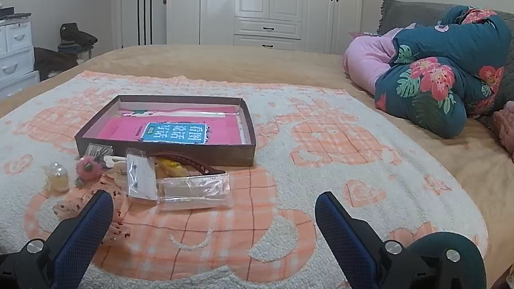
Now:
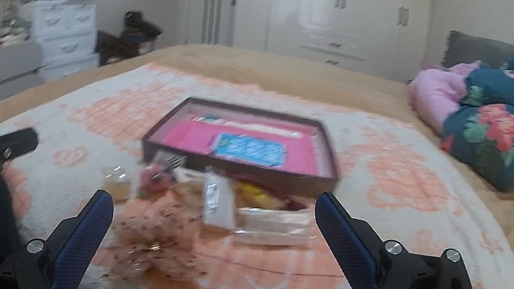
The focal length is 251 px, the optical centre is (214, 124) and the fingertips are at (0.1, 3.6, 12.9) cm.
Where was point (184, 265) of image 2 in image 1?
[114, 233]
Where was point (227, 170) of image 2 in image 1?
[147, 150]
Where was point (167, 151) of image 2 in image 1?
[97, 144]
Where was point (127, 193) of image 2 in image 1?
[66, 184]
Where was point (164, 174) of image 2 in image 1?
[95, 163]
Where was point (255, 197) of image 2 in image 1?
[173, 169]
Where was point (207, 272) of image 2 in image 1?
[136, 238]
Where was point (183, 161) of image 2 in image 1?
[111, 150]
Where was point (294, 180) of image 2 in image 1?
[213, 151]
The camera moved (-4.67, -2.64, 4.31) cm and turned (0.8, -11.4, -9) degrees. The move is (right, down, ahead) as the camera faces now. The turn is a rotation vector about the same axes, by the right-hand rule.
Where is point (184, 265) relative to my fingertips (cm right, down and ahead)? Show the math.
Same point in image 1: (114, 233)
Lens distortion: too large to triangulate
Estimated depth ≈ 19.8 cm
Right of the camera ≈ -2.7 cm
Down from the camera ≈ 12.6 cm
Offset = (right, down, depth) - fingertips = (-2.7, 12.6, 19.8) - (0.1, 3.6, 12.9) = (-2.8, 9.0, 6.9) cm
Would the fingertips close on that exact spot? no
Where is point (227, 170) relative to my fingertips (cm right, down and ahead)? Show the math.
Same point in image 1: (147, 150)
Lens distortion: small
Corrected for the turn = (147, 150) rotated by (-0.8, 11.4, 9) degrees = (195, 146)
Disparity in x = 195 - 227 = -32 px
Pixels from centre = 195 - 214 = -19 px
Depth = (focal length · move right - pixels from centre · move ahead) / disparity = (251 · (-4.67) - (-19) · 4.31) / (-32) = (-1172.17 - (-81.89)) / (-32) = -1090.28 / (-32) = 34.1 cm
Right of the camera = (x - centre x) · depth / focal length = (227 - 214) · 34.1 / 251 = 1.8 cm
Down from the camera = (y - centre y) · depth / focal length = (170 - 124) · 34.1 / 251 = 6.2 cm
Offset = (right, down, depth) - fingertips = (1.8, 6.2, 34.1) - (0.1, 3.6, 12.9) = (1.7, 2.6, 21.2) cm
Would the fingertips close on that exact spot? no
